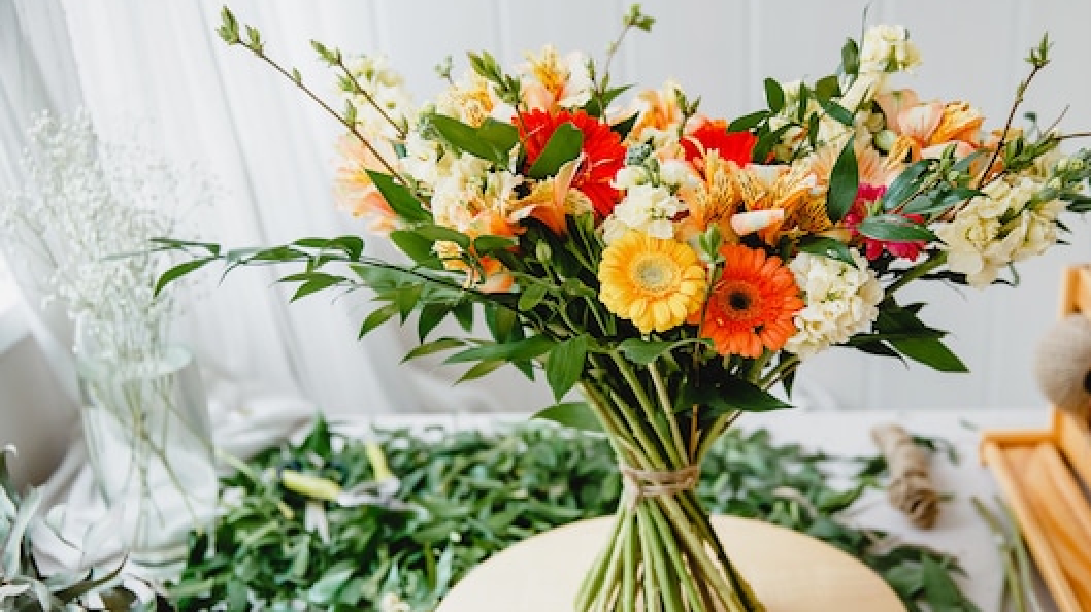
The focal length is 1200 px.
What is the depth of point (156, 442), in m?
1.195
